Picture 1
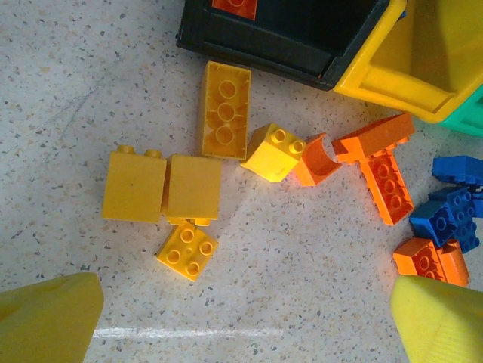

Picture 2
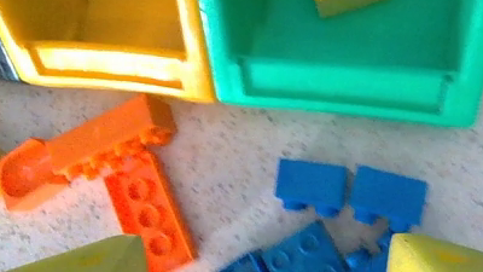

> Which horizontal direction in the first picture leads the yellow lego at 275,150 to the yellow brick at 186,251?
left
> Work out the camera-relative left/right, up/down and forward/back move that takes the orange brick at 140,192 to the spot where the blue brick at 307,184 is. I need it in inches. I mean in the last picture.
right 3 in, up 1 in, back 2 in
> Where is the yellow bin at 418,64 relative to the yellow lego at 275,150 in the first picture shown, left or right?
right
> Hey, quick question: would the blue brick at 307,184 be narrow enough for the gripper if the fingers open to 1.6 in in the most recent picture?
yes
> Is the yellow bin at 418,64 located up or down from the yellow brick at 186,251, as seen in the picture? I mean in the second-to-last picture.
up
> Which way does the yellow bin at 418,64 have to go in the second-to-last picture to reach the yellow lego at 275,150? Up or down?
down
